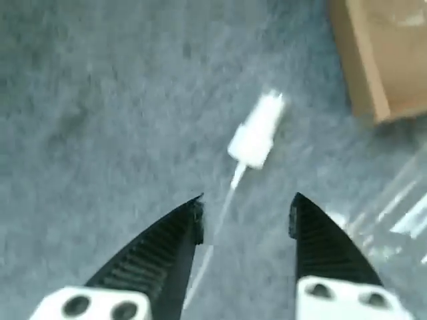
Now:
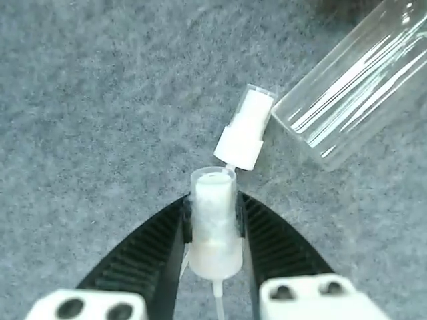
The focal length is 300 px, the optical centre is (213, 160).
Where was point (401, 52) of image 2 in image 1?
out of view
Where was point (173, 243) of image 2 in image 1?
on the gripper
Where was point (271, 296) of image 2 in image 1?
on the gripper
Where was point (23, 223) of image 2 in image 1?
out of view
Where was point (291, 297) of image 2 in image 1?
on the gripper
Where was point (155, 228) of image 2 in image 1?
on the gripper
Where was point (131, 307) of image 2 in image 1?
on the gripper
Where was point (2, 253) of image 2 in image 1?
out of view
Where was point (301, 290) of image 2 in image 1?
on the gripper
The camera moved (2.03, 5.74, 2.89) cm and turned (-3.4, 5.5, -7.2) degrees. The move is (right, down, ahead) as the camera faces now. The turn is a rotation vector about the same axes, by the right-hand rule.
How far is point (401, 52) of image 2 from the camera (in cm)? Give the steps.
Match in image 1: out of view, so can't triangulate
Depth ≈ 15.2 cm
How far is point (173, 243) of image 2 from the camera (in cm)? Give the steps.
Match in image 1: it moves with the camera, so can't triangulate
Depth ≈ 10.5 cm
